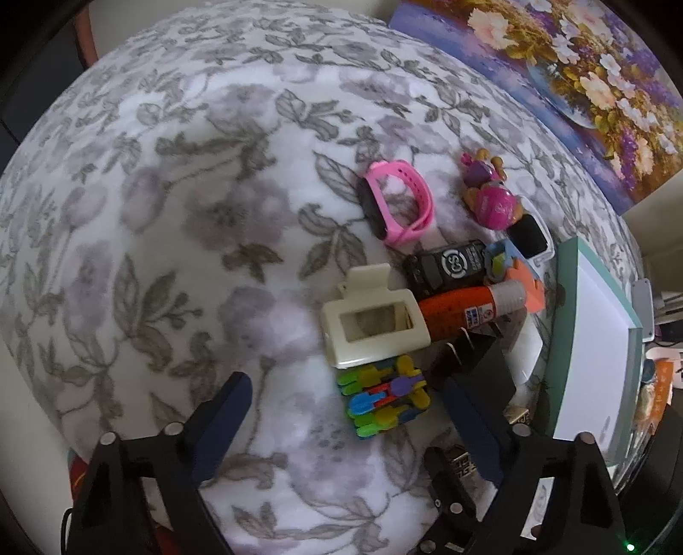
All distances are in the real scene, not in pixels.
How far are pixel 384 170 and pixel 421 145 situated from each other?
2.43 inches

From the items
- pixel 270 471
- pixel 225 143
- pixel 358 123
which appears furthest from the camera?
pixel 358 123

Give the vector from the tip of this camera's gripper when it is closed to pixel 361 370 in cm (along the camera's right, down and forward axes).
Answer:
(0.8, 0.1, 0.1)

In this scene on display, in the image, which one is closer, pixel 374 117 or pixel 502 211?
pixel 502 211

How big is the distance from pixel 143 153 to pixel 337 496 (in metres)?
0.293

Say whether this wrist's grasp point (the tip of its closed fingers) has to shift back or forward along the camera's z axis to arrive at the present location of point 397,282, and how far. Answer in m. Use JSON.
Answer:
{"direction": "forward", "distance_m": 0.034}

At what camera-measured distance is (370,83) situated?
19.6cm

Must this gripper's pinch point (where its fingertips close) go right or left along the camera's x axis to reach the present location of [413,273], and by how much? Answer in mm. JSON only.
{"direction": "right", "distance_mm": 42}

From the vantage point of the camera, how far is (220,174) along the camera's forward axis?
0.152 meters

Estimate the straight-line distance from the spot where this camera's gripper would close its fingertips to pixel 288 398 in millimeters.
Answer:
39

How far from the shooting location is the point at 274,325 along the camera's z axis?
0.473ft

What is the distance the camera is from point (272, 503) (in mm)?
121

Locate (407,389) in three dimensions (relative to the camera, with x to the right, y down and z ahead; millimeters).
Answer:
(30, 43, 118)

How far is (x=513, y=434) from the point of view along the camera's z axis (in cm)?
6.5

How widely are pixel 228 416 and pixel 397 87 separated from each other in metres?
0.304

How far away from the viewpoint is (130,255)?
0.130 meters

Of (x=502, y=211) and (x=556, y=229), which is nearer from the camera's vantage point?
(x=502, y=211)

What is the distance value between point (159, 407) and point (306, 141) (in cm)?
21.0

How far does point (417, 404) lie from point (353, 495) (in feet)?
0.258

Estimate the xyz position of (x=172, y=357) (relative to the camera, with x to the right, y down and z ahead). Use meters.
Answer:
(-0.102, 0.034, 0.128)

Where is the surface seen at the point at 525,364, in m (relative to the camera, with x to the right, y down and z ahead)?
(0.123, 0.044, 0.145)

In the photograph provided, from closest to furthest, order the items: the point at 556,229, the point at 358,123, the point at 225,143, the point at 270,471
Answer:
the point at 270,471
the point at 225,143
the point at 358,123
the point at 556,229

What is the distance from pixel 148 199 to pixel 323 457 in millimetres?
209

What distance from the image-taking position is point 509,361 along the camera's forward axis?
13.9 centimetres

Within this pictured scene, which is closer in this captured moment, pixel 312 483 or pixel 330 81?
pixel 312 483

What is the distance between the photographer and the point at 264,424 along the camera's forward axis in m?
0.132

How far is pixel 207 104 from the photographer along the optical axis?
0.160m
